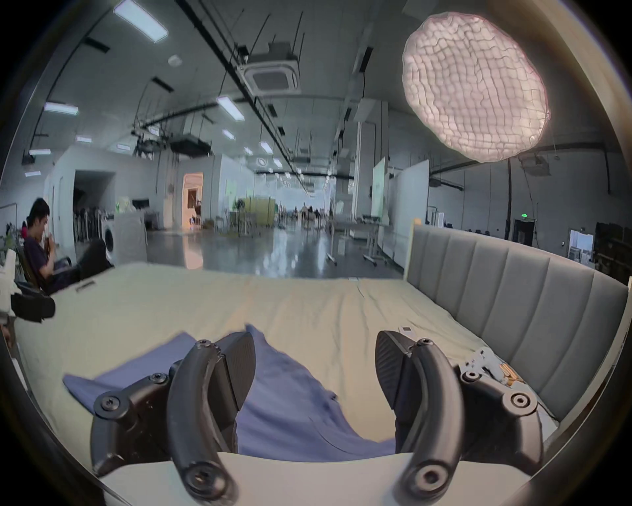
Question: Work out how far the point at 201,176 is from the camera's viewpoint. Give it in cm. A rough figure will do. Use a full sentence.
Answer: From where the picture was taken, the point at 201,176 is about 611 cm away.

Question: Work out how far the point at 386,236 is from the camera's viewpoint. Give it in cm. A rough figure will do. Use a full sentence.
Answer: From where the picture was taken, the point at 386,236 is about 402 cm away.

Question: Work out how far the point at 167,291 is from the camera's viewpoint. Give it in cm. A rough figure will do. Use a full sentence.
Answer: From where the picture was taken, the point at 167,291 is about 68 cm away.

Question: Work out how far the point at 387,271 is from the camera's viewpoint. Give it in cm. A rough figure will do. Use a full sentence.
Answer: From where the picture was taken, the point at 387,271 is about 298 cm away.

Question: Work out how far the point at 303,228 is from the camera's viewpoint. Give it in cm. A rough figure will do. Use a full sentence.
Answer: From where the picture was taken, the point at 303,228 is about 689 cm away.

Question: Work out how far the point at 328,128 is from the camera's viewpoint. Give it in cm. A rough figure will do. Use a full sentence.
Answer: From where the picture was taken, the point at 328,128 is about 646 cm away.

